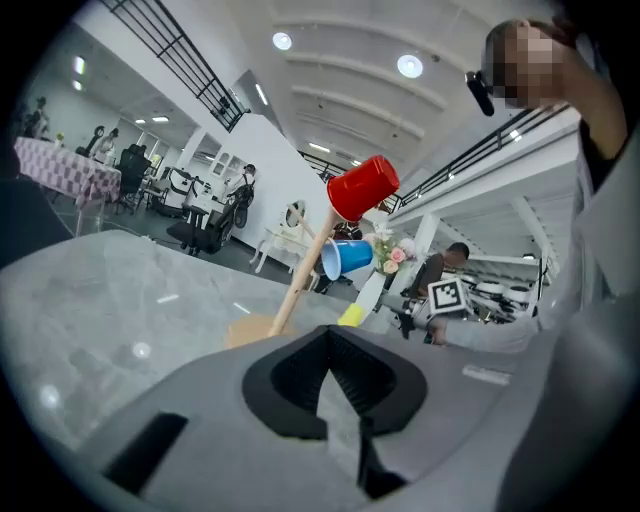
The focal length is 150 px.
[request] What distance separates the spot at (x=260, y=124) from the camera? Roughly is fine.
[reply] I'd say 341 centimeters.
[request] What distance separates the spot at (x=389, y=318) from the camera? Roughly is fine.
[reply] I'd say 248 centimeters.
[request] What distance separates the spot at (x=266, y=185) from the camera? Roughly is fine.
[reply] I'd say 350 centimeters.
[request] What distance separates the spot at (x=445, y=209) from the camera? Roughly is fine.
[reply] I'd say 209 centimeters.
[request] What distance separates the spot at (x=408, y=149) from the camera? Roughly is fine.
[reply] I'd say 506 centimeters.
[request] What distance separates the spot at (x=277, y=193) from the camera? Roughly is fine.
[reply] I'd say 351 centimeters.
